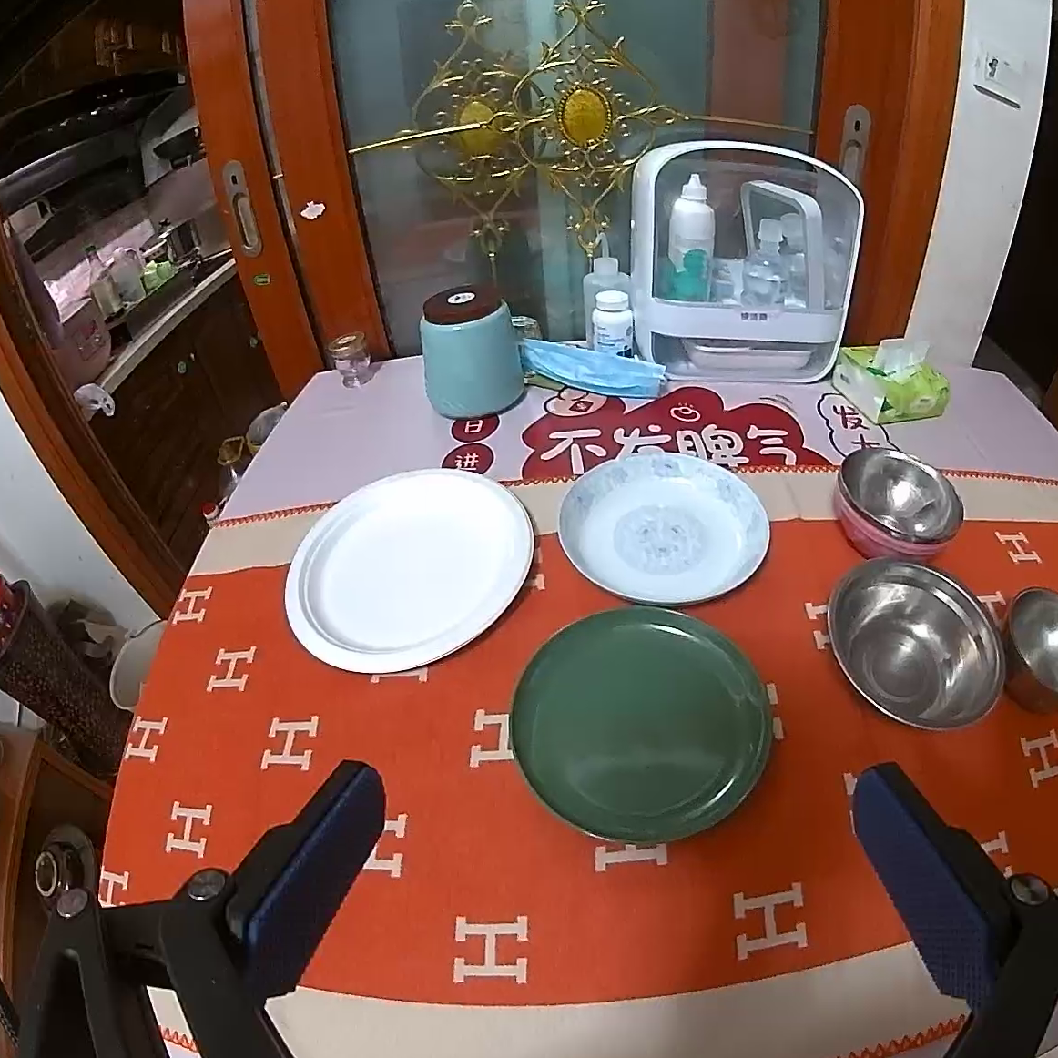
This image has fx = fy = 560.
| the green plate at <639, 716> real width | 0.178 m. |
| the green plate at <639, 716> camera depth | 0.386 m. |
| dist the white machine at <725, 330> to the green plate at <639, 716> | 0.451 m. |
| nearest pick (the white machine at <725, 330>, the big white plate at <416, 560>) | The big white plate. |
